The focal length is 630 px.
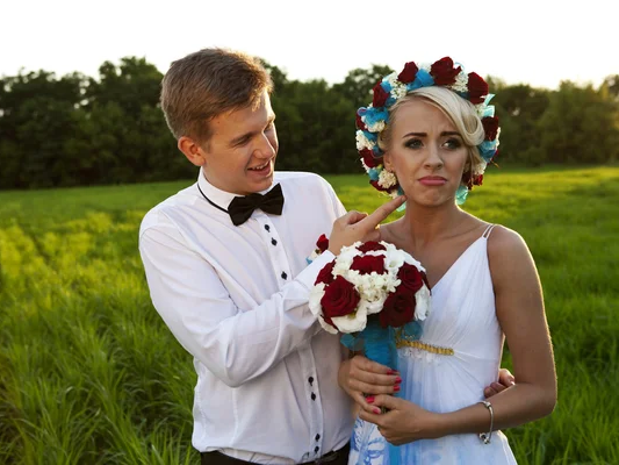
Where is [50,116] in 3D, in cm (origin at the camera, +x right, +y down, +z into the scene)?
(-2473, -1103, 6003)

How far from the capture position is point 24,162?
5933cm

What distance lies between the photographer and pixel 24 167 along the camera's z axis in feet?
193

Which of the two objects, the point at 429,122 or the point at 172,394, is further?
the point at 172,394

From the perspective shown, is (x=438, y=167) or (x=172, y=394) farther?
(x=172, y=394)

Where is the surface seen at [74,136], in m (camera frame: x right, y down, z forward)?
(-22.12, -9.04, 59.28)

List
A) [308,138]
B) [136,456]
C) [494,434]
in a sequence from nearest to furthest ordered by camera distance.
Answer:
[494,434] < [136,456] < [308,138]

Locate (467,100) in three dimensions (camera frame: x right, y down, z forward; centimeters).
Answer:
(64, -53, 255)

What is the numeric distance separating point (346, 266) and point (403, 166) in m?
0.66

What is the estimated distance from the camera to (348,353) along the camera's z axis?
2727 millimetres

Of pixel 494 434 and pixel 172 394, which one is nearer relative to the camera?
pixel 494 434

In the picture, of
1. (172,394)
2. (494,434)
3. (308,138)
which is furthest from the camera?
(308,138)

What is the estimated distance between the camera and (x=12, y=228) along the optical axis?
18414 mm

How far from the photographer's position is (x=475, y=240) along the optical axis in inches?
99.8

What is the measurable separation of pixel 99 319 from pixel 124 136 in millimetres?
55033

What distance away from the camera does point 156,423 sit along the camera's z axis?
16.0 feet

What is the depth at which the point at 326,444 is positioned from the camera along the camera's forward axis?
2668mm

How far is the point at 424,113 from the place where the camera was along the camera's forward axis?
2.52 meters

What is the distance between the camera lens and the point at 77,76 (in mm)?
67182

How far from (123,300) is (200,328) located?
17.8 ft

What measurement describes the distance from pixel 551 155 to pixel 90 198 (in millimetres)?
53255

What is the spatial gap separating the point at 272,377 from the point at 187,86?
4.07 feet

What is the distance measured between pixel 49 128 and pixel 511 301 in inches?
2487
